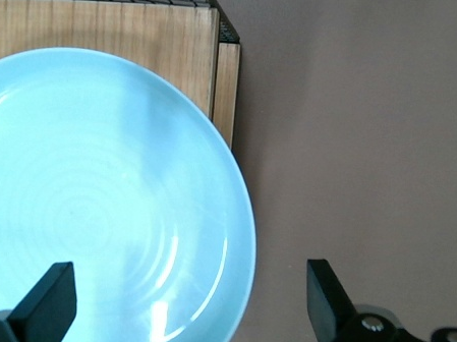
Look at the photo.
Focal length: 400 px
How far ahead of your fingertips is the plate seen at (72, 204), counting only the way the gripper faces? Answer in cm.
approx. 4.2 cm
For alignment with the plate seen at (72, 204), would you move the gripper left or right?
left
